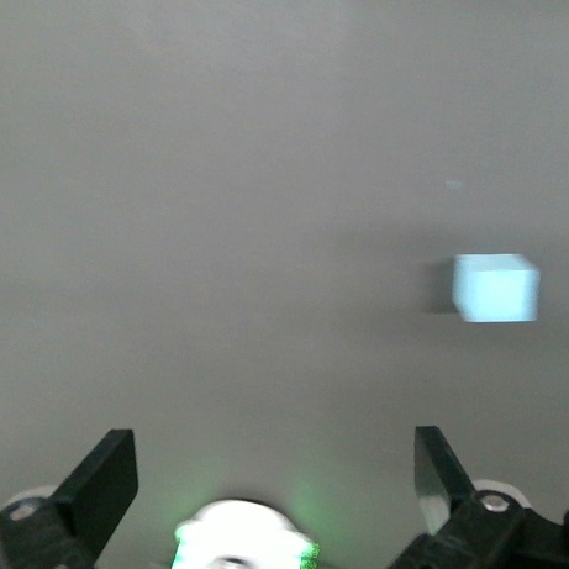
Q: Approach-axis distance from fingertips to the blue block, please. Give it in m.
A: 0.329
Q: Must the end effector translate rightward to align with the blue block? True or false?
A: true
